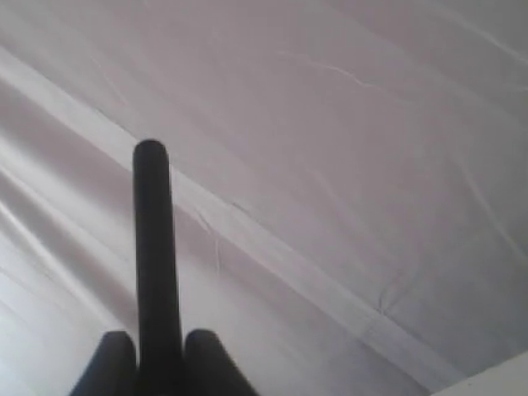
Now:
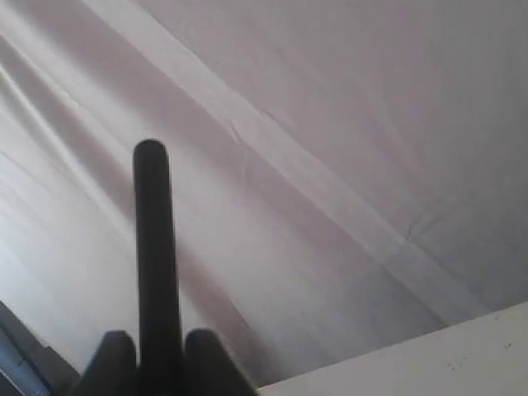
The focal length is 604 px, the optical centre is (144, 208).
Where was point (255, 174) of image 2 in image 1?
[228, 260]
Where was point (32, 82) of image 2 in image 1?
[6, 189]
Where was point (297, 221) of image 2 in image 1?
[273, 302]
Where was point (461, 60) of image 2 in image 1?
[398, 148]
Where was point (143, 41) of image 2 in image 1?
[110, 145]
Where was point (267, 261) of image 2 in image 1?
[250, 343]
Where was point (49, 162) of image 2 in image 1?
[28, 262]
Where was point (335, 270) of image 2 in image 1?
[315, 346]
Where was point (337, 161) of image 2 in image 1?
[302, 243]
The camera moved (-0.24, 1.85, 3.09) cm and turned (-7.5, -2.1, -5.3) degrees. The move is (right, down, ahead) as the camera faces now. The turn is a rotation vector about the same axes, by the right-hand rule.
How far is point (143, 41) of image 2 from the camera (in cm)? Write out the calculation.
Match in image 1: (110, 145)
Lens distortion: small
Corrected for the turn = (110, 145) rotated by (7.5, 2.1, 5.3) degrees = (141, 62)
Disparity in y = 62 - 41 = 21 px
Pixels from centre = 62 - 208 = -146 px
Depth = (focal length * move down - pixels from centre * move ahead) / disparity = (604 * 1.85 - (-146) * 3.09) / 21 = (1117.4 - (-451.14)) / 21 = 1568.54 / 21 = 74.7 cm
